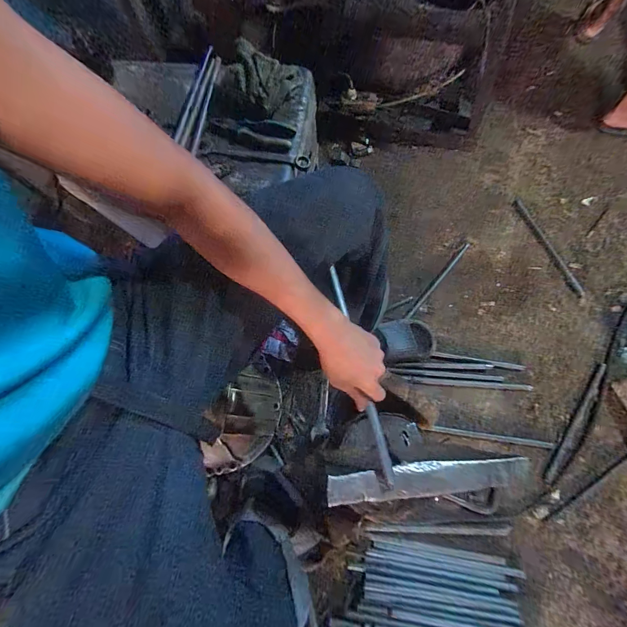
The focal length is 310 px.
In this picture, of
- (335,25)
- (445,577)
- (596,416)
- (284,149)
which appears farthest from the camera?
(335,25)

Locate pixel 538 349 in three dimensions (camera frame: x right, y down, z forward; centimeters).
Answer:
(60.3, 9.6, 84.1)

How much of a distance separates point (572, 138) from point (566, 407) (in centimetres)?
85.8

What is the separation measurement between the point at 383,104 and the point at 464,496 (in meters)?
1.157

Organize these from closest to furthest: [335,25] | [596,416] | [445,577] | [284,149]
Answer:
[284,149] → [445,577] → [596,416] → [335,25]

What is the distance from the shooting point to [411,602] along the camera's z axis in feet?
2.207

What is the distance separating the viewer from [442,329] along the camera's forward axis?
0.856 meters

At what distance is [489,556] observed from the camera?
715mm

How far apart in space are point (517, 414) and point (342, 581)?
0.578m

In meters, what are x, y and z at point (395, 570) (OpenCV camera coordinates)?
(0.184, 0.572, 0.699)

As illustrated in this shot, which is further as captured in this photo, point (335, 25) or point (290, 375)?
point (335, 25)

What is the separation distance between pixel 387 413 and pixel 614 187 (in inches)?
40.66

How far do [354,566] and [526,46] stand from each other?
70.52 inches

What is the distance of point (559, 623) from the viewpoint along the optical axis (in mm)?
686

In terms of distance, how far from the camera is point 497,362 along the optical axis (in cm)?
83.1

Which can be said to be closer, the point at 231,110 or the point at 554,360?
the point at 231,110

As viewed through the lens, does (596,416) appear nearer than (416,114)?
Yes

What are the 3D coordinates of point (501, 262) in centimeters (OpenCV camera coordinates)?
(55.1, -14.8, 91.9)

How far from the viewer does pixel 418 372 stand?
0.824m

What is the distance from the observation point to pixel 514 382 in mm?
820

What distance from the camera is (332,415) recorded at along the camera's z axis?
81.5 centimetres

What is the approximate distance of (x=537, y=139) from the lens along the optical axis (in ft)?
3.312

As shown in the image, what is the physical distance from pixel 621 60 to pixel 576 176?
0.379m
